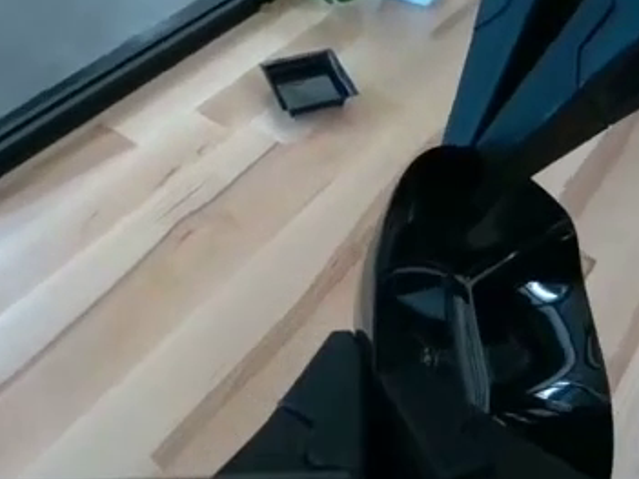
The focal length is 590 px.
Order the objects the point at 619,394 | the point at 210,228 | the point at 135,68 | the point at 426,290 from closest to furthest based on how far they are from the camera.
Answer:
the point at 426,290, the point at 619,394, the point at 210,228, the point at 135,68

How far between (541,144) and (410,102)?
363 millimetres

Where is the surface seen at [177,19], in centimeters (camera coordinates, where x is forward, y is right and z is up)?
(51.6, -12.4, 19.1)

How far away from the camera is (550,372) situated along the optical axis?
131 millimetres

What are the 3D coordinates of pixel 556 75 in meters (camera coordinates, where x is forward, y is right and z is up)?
(0.117, 0.047, 0.032)

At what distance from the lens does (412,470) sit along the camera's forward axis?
7.1 centimetres

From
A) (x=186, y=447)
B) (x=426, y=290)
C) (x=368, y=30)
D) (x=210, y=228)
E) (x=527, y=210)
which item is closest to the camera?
(x=426, y=290)

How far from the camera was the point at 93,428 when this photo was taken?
0.30 m

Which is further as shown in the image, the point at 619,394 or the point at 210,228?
the point at 210,228

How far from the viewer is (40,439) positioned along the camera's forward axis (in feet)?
0.99

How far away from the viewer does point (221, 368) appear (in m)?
0.33

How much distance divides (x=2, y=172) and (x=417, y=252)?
385 millimetres

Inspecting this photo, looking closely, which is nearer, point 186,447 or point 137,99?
point 186,447

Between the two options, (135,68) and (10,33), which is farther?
(10,33)

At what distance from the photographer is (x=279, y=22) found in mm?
541

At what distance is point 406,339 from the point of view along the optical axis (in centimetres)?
10.7

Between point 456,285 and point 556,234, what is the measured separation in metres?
0.03

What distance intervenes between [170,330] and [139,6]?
2.10m

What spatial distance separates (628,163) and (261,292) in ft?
0.96

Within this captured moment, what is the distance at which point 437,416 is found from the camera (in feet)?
0.24

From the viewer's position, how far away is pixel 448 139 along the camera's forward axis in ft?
0.44

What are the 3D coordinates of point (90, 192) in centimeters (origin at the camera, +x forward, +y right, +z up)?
(40.8, -15.9, 3.3)

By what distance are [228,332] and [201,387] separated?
1.44 inches
